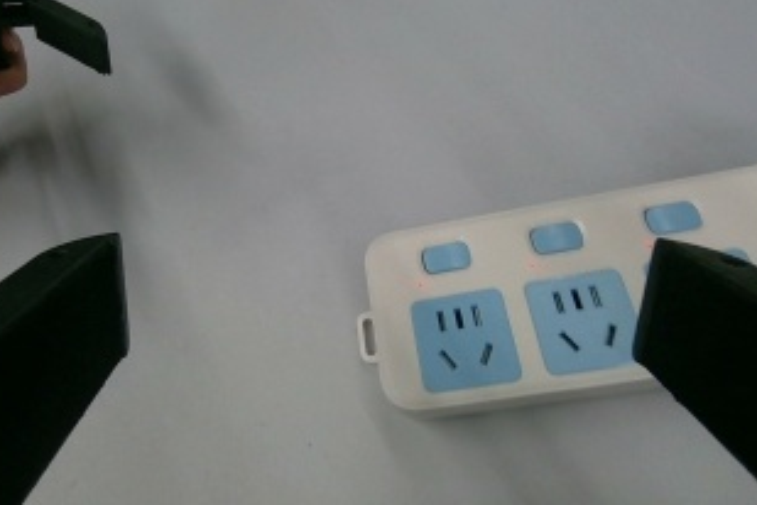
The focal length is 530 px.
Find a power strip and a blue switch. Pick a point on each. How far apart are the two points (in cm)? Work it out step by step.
Power strip: pixel (496, 327), depth ~ 19.0 cm
Blue switch: pixel (447, 258), depth ~ 20.7 cm
Difference in the image plane ~ 2.7 cm
Depth difference = 20.7 - 19.0 = 1.7 cm
Total distance = sqrt(difference in the image plane**2 + depth difference**2) = sqrt(2.7**2 + 1.7**2) = 3.2 cm
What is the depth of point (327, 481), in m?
0.208
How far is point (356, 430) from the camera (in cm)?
21.4
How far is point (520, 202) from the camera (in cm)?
24.2
